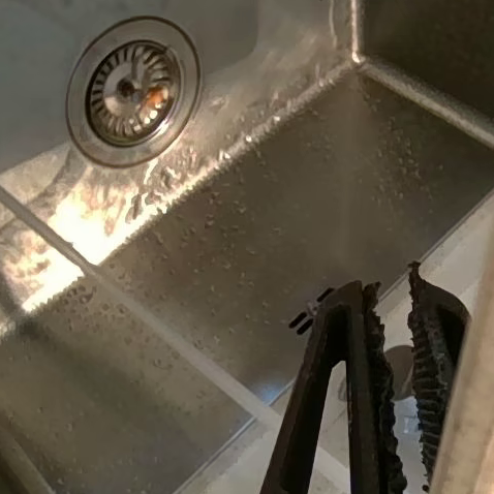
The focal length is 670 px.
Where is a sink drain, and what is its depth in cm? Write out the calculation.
Pixel: (133, 90)
Edge pixels: (108, 164), (157, 18)
Span in pixels = sqrt((157 - 108)**2 + (164 - 18)**2) = 154 px
Actual span ~ 11.5 cm
Depth = focal length * actual span / span in pixels = 670 * 11.5 / 154 = 50.0 cm
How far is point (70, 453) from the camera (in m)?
0.48
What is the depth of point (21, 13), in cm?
40.3
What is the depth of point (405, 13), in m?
0.60
